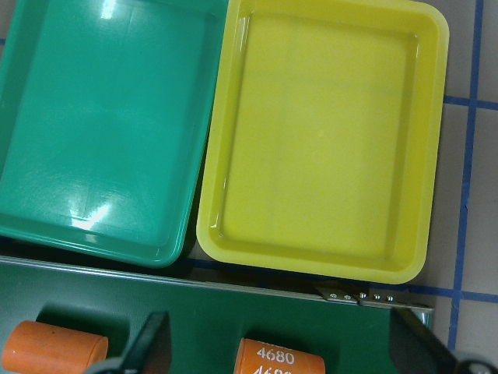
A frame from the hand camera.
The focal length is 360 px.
Prompt: From the tips of the fingers, how far forward along the approach axis is the orange cylinder located at (39, 348)? Answer in millimeters.
Response: 167

Prompt: Check whether the orange cylinder located at (39, 348) lies right of the TCP.
Response: no

